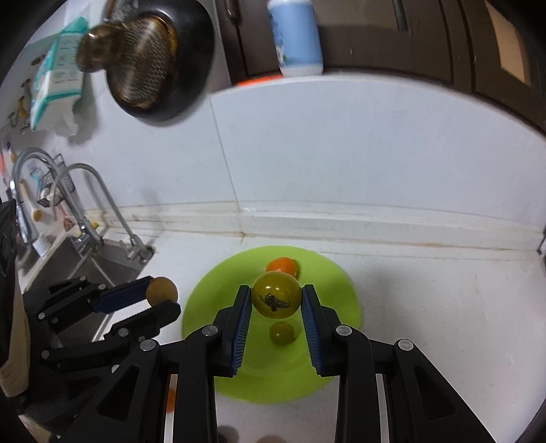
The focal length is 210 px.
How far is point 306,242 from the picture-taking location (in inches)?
13.51

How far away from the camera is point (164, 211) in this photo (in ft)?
1.36

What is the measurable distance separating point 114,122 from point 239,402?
50.9 centimetres

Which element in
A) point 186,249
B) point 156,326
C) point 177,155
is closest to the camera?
point 156,326

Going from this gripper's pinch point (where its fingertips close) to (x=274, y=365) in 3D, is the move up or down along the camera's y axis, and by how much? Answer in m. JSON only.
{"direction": "down", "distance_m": 0.105}

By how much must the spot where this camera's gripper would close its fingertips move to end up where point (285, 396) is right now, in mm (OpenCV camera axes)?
(8, 119, 29)

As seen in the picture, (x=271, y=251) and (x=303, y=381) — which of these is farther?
(x=271, y=251)

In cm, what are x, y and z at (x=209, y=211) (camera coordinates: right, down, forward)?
(-12.5, -4.2, 38.0)

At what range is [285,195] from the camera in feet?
1.06

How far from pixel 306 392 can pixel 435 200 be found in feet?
1.01

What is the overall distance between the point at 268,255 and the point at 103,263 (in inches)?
18.02

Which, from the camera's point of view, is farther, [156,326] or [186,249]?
[186,249]

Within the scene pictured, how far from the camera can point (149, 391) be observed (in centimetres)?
4.3

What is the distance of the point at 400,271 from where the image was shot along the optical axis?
26.5 cm

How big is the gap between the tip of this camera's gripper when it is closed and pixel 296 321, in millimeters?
127

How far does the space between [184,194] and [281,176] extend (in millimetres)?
197

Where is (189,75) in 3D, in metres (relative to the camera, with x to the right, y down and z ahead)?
(-0.110, -0.203, 0.195)

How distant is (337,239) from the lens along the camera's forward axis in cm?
33.2

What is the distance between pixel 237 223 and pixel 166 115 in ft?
0.73

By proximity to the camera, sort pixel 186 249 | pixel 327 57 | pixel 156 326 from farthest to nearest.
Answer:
pixel 186 249 → pixel 327 57 → pixel 156 326

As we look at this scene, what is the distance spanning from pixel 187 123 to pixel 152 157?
0.388ft

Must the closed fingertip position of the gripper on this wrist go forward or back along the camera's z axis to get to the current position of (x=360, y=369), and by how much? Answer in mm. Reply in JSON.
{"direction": "back", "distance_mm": 74}

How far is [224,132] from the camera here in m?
0.27

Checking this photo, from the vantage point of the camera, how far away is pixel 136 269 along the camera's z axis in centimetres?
37.5

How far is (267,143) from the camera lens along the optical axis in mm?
271

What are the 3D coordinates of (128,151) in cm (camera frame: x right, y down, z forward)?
(-30.3, -17.1, 33.0)

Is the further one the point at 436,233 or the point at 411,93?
the point at 436,233
